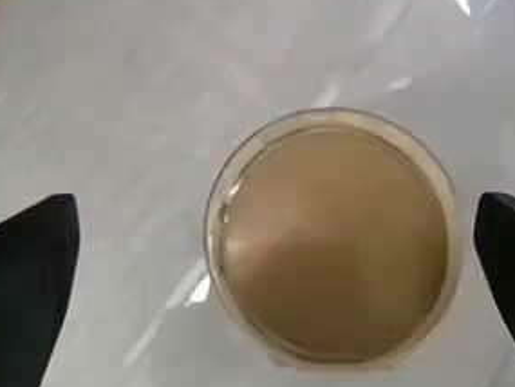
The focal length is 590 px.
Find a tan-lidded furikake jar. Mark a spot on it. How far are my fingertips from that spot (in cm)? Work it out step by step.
Where the fingertips would meet: pixel (291, 229), depth ≈ 10.9 cm
Tan-lidded furikake jar: pixel (333, 234), depth ≈ 13.4 cm
Ahead = object depth - fingertip depth = 13.4 - 10.9 = 2.5 cm
Right of the fingertips ≈ 1.2 cm
Down from the fingertips ≈ 0.5 cm
Straight-line distance = √(ahead² + right² + down²) = √(2.5² + 1.2² + 0.5²) = 2.8 cm
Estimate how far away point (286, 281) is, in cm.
13.2
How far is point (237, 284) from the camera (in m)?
0.133
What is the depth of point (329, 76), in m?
0.264
